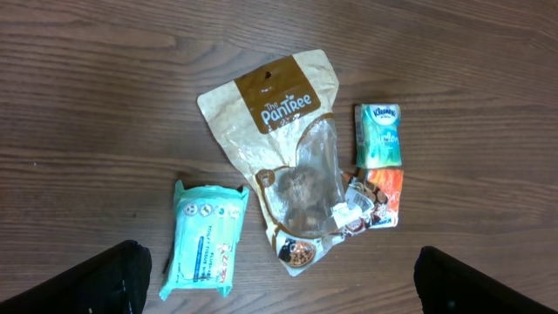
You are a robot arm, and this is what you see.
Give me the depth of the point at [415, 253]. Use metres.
I'd say 0.410 metres.
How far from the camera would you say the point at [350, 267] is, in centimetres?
38.1 centimetres.
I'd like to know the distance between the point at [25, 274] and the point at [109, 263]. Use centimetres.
Roughly 29.4 centimetres in a straight line.
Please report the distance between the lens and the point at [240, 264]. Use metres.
0.335 metres, roughly.
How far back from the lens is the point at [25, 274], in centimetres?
Roughly 27.4 centimetres from the viewpoint.
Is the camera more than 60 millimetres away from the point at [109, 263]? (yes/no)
yes
